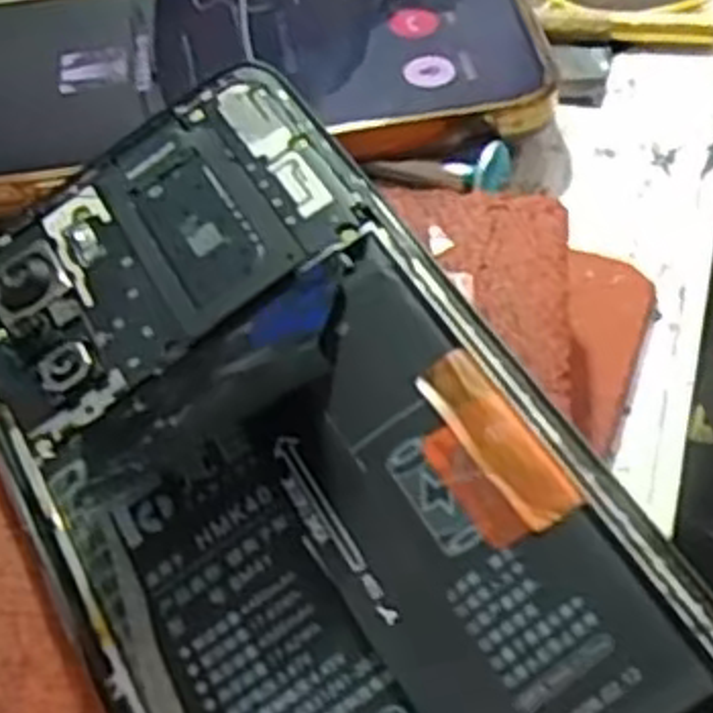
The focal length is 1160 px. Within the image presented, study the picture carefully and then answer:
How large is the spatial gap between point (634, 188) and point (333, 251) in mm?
116

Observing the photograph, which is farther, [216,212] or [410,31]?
[410,31]

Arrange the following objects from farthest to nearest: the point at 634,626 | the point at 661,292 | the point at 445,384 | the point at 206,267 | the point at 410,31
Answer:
the point at 410,31
the point at 661,292
the point at 206,267
the point at 445,384
the point at 634,626

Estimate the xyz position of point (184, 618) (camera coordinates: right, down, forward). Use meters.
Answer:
(-0.024, 0.036, 0.164)

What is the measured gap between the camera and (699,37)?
0.300m

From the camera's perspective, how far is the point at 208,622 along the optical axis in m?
0.162

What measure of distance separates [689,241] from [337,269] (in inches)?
4.30

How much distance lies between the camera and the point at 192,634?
162 millimetres

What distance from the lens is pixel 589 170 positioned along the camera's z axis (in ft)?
0.915

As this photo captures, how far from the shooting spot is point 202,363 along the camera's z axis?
0.183 metres

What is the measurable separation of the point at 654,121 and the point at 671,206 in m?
0.029

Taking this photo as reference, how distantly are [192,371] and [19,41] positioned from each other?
153 millimetres

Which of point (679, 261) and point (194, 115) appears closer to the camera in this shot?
point (194, 115)

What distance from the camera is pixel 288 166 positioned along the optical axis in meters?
0.196

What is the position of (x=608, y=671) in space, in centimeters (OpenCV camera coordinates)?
(3.0, 3.8, 14.2)

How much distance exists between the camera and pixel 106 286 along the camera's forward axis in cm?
19.7

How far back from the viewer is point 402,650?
151mm

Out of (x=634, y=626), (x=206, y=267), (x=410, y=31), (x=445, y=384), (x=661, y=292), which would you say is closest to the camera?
(x=634, y=626)

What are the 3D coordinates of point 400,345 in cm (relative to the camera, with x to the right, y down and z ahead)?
(0.7, -0.2, 17.3)

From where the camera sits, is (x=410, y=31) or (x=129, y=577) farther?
(x=410, y=31)

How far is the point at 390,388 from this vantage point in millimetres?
170

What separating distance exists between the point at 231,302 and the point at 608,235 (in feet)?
0.367

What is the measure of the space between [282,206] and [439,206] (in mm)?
45
